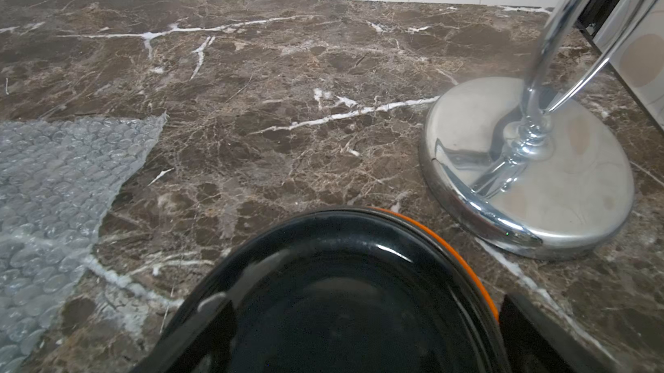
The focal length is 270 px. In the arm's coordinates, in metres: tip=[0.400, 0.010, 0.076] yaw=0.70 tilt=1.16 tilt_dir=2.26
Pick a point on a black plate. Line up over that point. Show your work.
Black plate: pixel (349, 249)
Spot straight below the gripper: (365, 337)
Offset right in the image ~ -0.010 m
Offset up in the image ~ 0.039 m
Image right, in the arm's axes = (cos(yaw), sin(yaw)) = (cos(0.70), sin(0.70)) = (0.765, 0.644)
Image up, in the arm's axes = (-sin(yaw), cos(yaw)) = (-0.644, 0.765)
Move = offset right * image right + offset up * image up = -0.010 * (0.765, 0.644) + 0.039 * (-0.644, 0.765) = (-0.033, 0.023) m
Target = tip + move = (0.400, 0.010) + (-0.033, 0.023) = (0.367, 0.033) m
Distance to move = sqrt((-0.033)**2 + 0.023**2) = 0.040 m
Lined up before the move (within 0.02 m)? 0.040 >= 0.02, so no
